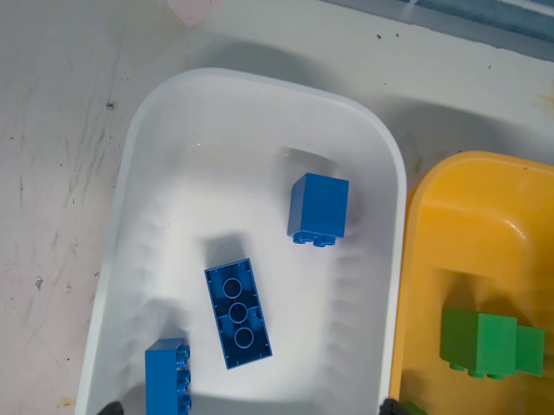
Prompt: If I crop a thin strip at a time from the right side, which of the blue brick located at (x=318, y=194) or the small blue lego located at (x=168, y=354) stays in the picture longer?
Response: The small blue lego

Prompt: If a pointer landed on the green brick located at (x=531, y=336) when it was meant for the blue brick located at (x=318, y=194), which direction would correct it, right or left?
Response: Left

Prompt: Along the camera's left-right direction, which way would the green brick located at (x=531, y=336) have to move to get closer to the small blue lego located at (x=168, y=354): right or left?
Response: Left

